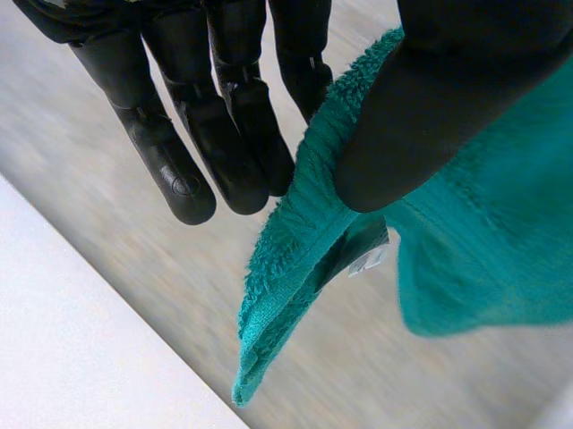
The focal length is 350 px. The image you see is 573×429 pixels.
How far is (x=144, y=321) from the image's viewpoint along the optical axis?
0.576 metres

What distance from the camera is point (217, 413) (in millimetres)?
512

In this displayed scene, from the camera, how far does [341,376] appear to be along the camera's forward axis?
1.698ft

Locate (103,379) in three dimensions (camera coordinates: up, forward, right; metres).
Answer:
(-0.222, 0.477, -0.252)

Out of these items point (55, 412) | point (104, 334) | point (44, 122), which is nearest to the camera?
point (55, 412)

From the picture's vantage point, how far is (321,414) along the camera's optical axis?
520 millimetres

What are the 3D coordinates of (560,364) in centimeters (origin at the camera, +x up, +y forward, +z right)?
(-19.4, 46.0, 36.0)

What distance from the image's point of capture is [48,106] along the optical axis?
651mm

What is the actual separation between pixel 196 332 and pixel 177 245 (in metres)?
0.147

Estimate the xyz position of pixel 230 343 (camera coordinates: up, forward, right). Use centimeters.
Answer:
(-20.1, 55.6, -9.0)

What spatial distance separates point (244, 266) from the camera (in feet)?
1.834

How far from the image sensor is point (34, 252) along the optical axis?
568mm

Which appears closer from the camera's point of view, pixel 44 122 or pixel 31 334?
pixel 31 334

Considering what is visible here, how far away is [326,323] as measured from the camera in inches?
20.75

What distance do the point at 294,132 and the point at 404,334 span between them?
34.5 centimetres

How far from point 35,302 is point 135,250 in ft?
0.518

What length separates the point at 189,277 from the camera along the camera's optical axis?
0.577 meters

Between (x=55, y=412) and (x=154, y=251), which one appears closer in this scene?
(x=55, y=412)

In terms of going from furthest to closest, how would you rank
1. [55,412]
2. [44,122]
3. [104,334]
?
[44,122], [104,334], [55,412]

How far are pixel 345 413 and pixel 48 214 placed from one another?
61.2 cm

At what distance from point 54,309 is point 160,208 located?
0.217 metres

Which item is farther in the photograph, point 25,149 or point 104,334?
point 25,149

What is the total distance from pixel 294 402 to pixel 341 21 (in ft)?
1.959
